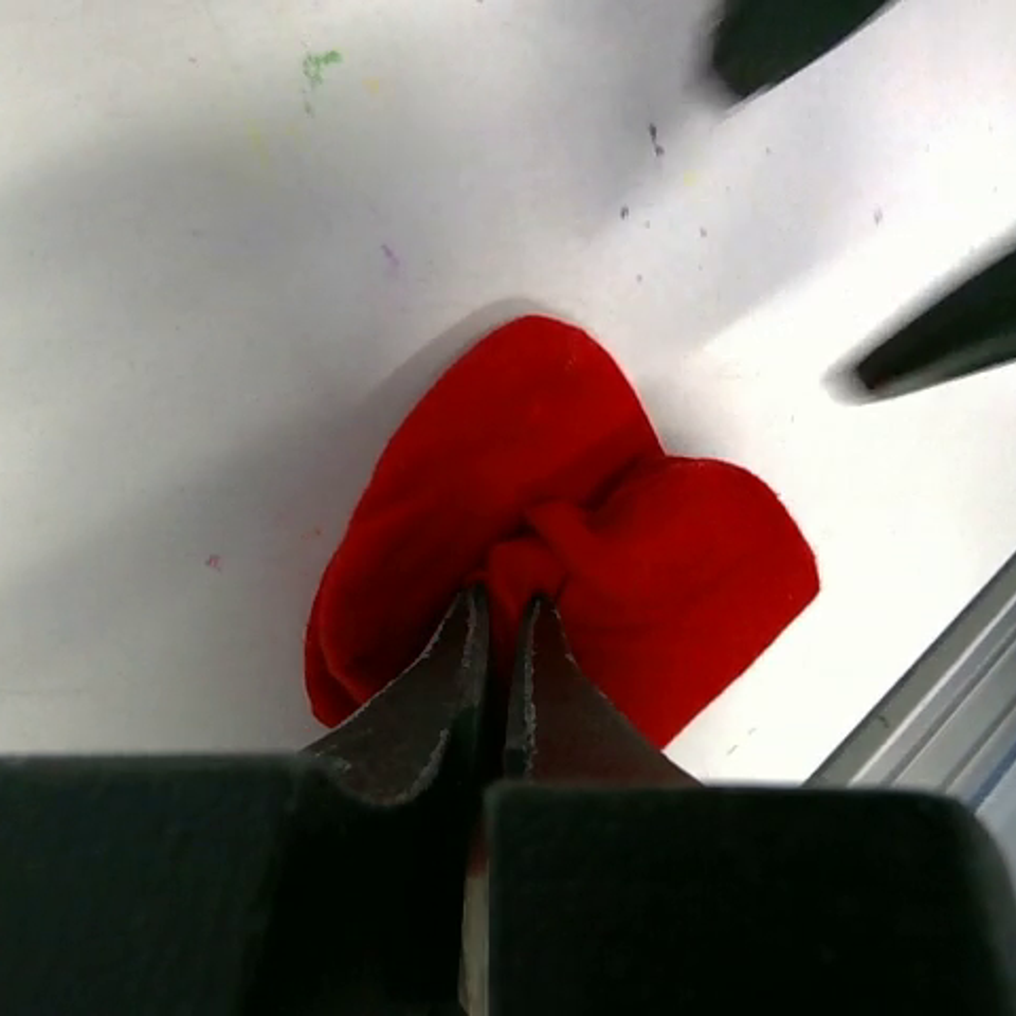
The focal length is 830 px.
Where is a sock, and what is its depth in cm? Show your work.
Position in the image: (528, 481)
Endpoints: (378, 463), (686, 722)
Size in pixels = √((686 − 378)² + (722 − 463)²) = 402 px
Actual size ≈ 7.4 cm
Depth = focal length × actual size ÷ size in pixels = 830 × 7.4 ÷ 402 = 15.3 cm
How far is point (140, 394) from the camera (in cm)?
12.3
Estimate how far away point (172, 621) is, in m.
0.133
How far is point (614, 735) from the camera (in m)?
0.085
